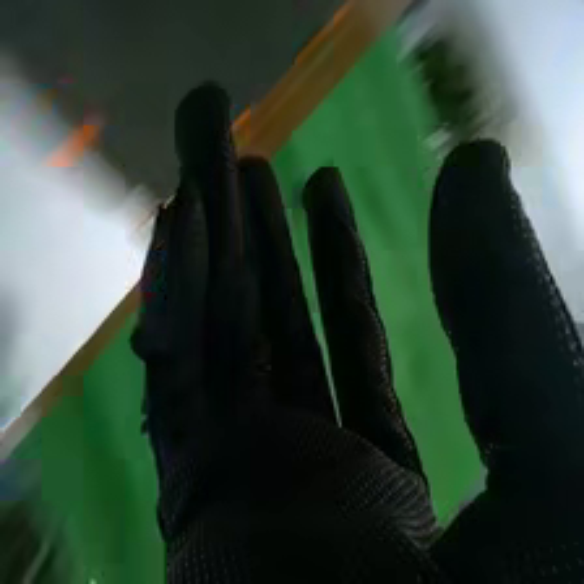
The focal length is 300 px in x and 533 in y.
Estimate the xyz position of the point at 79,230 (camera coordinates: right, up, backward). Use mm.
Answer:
(-188, 29, -255)

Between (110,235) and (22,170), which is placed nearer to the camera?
(22,170)

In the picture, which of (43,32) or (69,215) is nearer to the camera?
(43,32)

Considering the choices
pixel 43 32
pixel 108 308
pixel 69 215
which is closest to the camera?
pixel 43 32

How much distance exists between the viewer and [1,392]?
1.016 feet

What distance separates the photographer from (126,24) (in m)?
0.18

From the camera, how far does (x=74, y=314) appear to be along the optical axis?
1.071ft

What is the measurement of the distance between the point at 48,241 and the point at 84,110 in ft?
0.28

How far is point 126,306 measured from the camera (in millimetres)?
412

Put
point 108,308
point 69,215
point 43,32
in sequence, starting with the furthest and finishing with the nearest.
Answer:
point 108,308, point 69,215, point 43,32

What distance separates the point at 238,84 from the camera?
29.7cm

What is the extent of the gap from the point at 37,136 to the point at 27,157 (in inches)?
0.46

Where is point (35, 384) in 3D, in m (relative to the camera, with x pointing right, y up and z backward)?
(-0.313, -0.064, -0.352)

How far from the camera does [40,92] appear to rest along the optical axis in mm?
168

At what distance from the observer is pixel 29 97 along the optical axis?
0.545ft

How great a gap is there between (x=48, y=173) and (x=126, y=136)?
0.173 feet

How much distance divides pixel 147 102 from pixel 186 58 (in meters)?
0.04

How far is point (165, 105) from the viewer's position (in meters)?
0.24

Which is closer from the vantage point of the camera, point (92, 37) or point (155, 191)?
point (92, 37)

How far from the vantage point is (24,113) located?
0.17m

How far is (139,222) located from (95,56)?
149mm

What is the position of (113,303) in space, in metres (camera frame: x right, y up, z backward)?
(-0.233, -0.010, -0.376)

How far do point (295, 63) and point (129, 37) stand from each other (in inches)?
8.29
